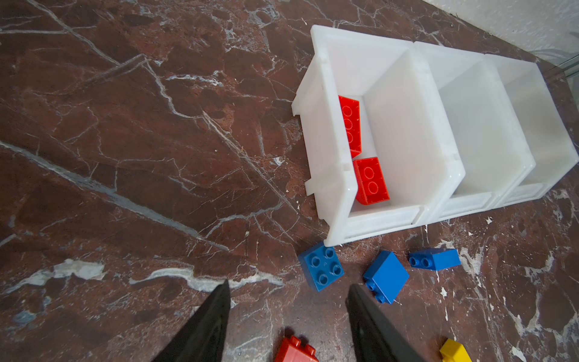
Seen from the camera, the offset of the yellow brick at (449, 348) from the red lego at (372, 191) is 8 centimetres right, 16 centimetres down and 1 centimetre back.
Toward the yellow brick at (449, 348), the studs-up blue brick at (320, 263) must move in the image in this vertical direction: down.
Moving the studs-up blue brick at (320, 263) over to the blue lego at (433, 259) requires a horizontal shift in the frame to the right.
